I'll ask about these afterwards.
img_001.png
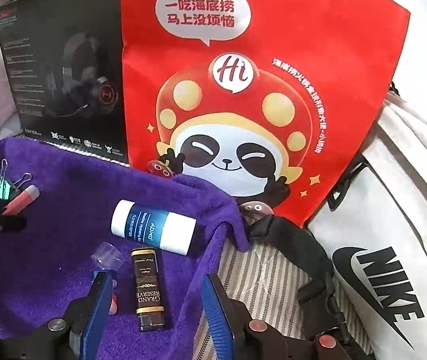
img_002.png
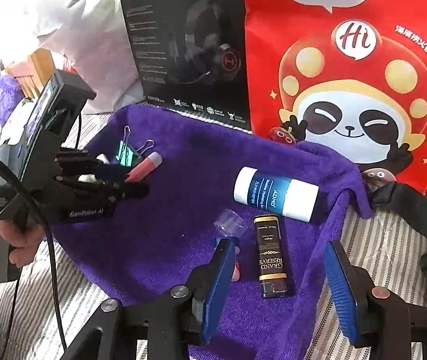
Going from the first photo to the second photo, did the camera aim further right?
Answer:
No.
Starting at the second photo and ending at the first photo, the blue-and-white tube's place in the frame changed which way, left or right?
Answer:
Left.
